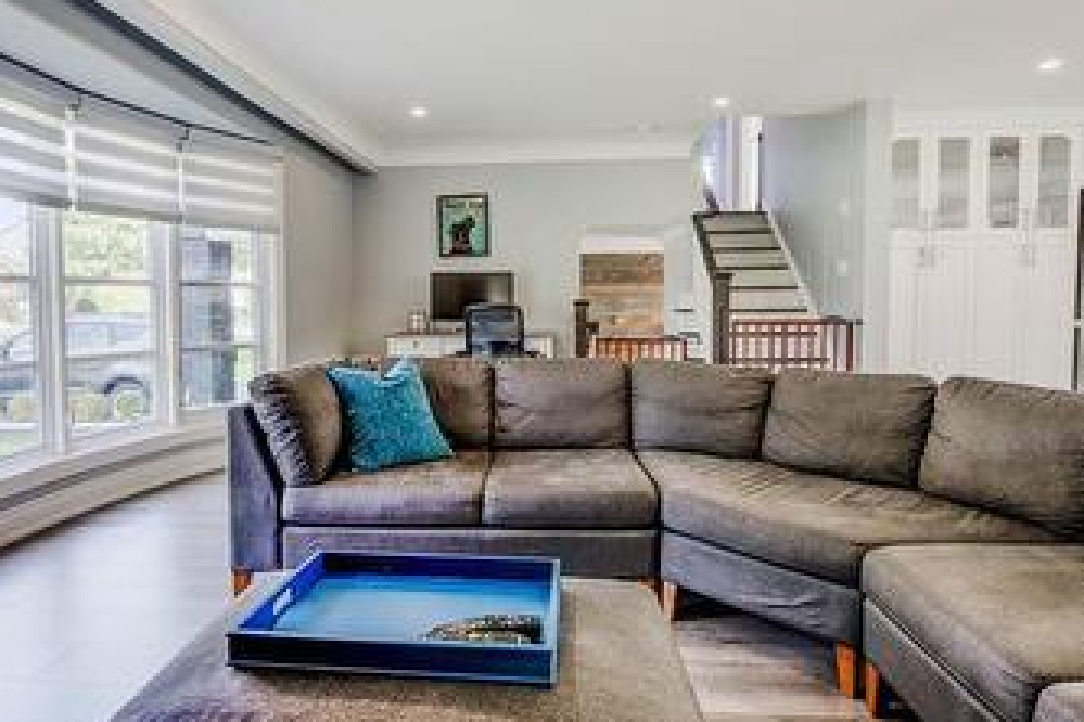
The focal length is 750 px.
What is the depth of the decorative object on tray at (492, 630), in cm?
146.8
